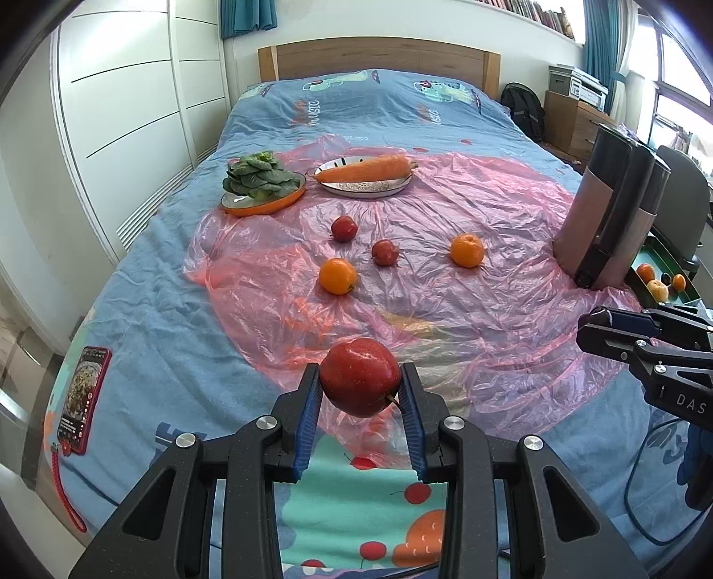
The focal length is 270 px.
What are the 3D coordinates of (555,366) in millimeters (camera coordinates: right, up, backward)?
(206, -67, -223)

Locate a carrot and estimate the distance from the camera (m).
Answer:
(363, 169), 0.467 m

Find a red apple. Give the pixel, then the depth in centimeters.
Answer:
(359, 377), 10.2 centimeters

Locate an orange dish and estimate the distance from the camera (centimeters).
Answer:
(268, 206), 42.8 centimeters

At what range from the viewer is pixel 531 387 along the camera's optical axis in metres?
0.212

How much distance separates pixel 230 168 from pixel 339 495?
1.670 feet

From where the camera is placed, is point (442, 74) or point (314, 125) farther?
point (442, 74)

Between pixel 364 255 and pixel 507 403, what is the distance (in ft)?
0.785

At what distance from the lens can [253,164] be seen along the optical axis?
1.356 feet

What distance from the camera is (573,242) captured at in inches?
12.29

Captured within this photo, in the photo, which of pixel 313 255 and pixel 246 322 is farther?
pixel 313 255

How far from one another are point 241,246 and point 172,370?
0.629 ft

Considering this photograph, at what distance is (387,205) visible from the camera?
0.427 metres

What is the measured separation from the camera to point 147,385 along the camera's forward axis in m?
0.230

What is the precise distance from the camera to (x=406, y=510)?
0.159 meters

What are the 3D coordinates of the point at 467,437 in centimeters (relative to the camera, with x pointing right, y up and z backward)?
(3.3, -4.1, -7.0)

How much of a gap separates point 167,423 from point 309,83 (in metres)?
1.455

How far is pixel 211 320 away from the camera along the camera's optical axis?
281 mm

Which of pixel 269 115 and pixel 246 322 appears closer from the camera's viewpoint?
pixel 246 322

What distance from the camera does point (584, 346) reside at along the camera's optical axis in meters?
0.130
